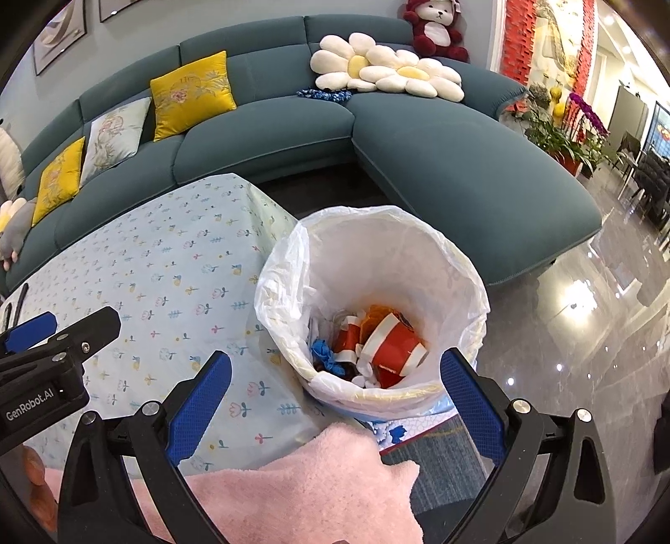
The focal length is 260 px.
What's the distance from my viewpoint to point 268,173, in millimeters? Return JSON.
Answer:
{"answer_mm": 916}
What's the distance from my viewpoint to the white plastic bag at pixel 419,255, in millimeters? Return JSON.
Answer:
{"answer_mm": 362}
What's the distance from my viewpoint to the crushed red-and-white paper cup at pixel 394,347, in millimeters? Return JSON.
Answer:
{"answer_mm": 382}
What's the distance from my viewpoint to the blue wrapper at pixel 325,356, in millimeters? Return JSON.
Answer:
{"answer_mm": 414}
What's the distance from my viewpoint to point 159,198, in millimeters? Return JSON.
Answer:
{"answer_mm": 469}
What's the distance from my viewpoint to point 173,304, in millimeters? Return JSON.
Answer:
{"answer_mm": 301}
